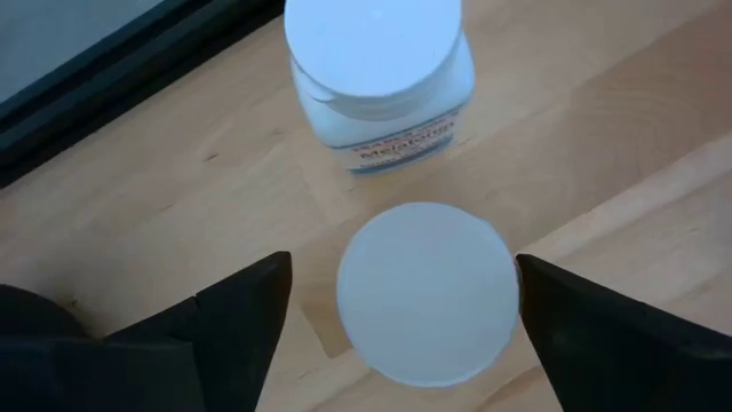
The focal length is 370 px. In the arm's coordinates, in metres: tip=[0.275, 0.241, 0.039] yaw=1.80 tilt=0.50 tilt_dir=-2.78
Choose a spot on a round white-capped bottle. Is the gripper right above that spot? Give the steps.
Round white-capped bottle: pixel (426, 291)
Going straight down, the gripper lands at: (403, 273)
Offset right in the picture ≈ 0.005 m
Offset up in the picture ≈ -0.003 m
Picture right, in the arm's axes = (cos(yaw), sin(yaw)) = (cos(1.80), sin(1.80)) = (-0.227, 0.974)
Picture up, in the arm's axes = (-sin(yaw), cos(yaw)) = (-0.974, -0.227)
Move = offset right * picture right + offset up * picture up = 0.005 * (-0.227, 0.974) + (-0.003) * (-0.974, -0.227) = (0.002, 0.006) m
Target = tip + move = (0.275, 0.241) + (0.002, 0.006) = (0.277, 0.247) m
Length of the move = sqrt(0.002^2 + 0.006^2) = 0.006 m
Lined up (within 0.02 m)? 0.006 < 0.02, so yes
